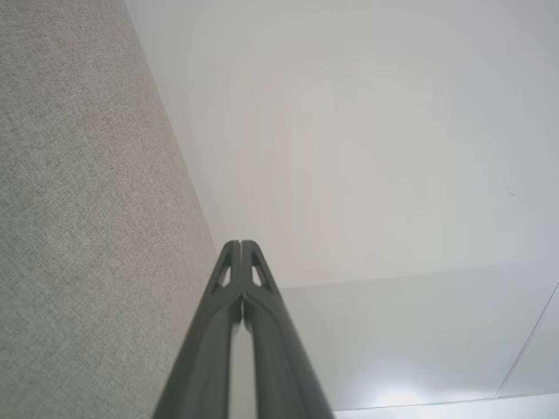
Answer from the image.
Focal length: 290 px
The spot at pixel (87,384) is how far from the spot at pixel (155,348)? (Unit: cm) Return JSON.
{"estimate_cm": 7.6}
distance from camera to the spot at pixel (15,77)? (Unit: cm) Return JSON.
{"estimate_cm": 13.8}
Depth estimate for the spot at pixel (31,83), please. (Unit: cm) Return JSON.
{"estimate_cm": 14.8}
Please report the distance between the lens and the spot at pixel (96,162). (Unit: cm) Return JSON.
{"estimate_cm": 19.6}
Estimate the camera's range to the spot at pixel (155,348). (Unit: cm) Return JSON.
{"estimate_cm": 23.6}
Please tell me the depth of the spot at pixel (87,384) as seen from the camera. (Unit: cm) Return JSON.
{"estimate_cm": 16.2}
